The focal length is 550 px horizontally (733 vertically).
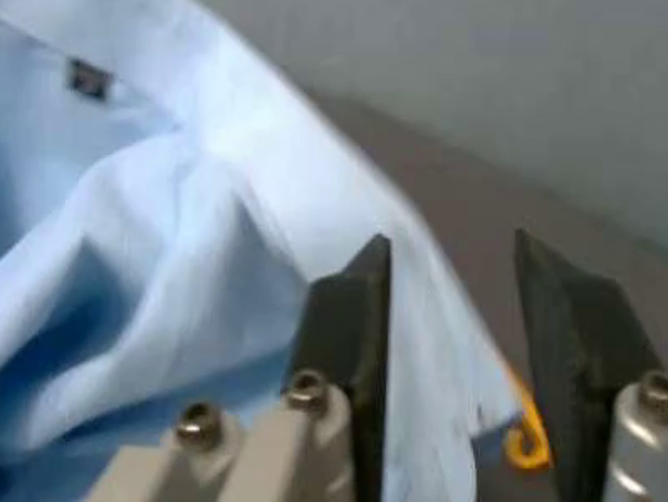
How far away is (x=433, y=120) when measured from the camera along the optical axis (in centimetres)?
41.6

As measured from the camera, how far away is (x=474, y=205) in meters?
0.398

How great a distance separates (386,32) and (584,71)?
0.142m

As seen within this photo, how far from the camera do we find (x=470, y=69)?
15.17 inches

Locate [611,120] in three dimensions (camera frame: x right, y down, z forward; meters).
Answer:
(0.190, -0.068, 0.353)

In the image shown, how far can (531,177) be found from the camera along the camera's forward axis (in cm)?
39.9

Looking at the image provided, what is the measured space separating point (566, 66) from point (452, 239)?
11.6 centimetres

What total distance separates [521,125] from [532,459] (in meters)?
0.186

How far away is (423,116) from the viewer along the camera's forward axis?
1.373ft

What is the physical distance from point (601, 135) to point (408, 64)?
5.67 inches

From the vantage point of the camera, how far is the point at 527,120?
381 millimetres

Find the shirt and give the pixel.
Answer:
(128, 245)

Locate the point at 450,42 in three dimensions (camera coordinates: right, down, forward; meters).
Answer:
(0.083, -0.110, 0.383)

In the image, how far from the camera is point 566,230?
1.291ft

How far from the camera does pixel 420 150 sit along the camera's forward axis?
16.60 inches
